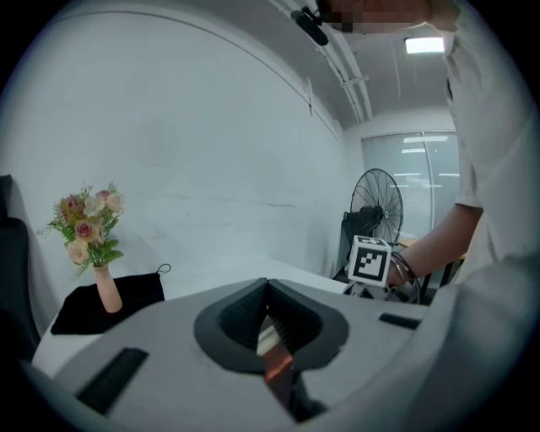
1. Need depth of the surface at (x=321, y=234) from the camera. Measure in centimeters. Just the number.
121.7
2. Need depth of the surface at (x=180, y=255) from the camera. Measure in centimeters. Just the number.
40.5
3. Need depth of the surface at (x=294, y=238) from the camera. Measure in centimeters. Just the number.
88.8
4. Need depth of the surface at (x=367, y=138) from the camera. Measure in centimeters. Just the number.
167.2
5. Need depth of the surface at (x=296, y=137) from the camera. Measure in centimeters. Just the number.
86.0
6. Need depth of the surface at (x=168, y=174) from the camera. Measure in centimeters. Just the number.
36.1
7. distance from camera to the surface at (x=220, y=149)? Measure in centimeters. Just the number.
48.7
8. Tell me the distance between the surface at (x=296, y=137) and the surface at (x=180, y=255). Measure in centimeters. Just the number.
102.1
